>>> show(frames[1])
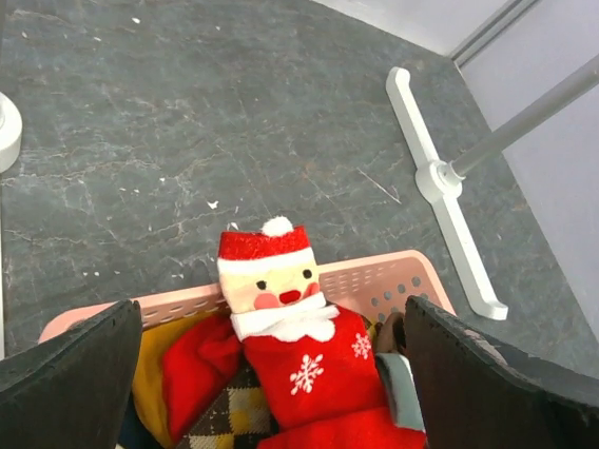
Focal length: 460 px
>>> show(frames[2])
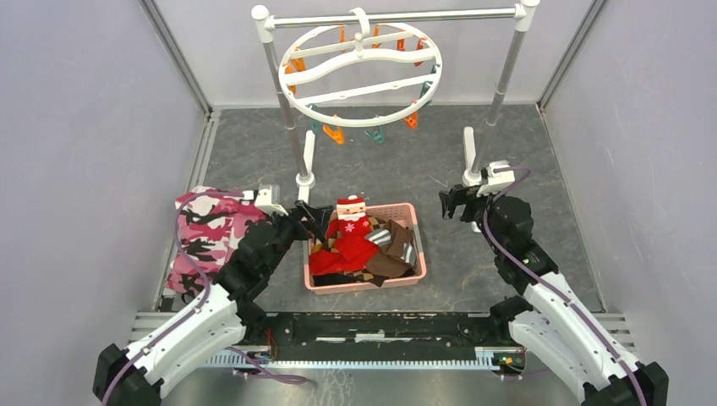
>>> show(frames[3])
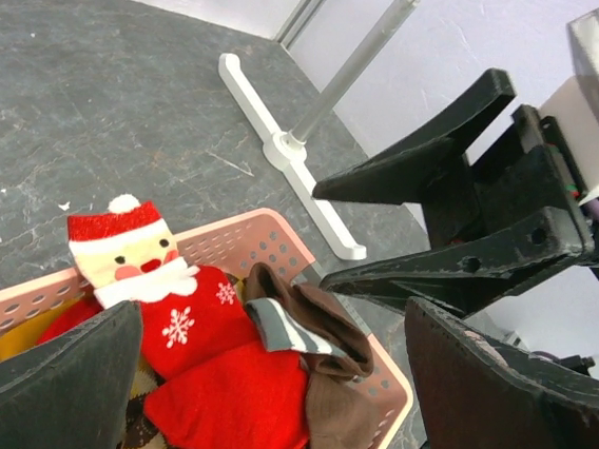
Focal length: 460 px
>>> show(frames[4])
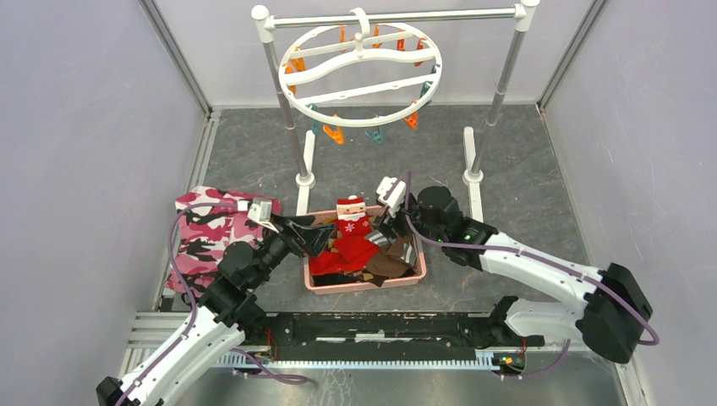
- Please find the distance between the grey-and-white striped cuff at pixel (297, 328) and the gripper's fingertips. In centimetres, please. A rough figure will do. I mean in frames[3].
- Looks like 16 centimeters.
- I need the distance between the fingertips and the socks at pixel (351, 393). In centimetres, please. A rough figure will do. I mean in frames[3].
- 20 centimeters.
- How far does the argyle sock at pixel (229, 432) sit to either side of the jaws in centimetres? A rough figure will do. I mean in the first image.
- Close to 2 centimeters to the left.
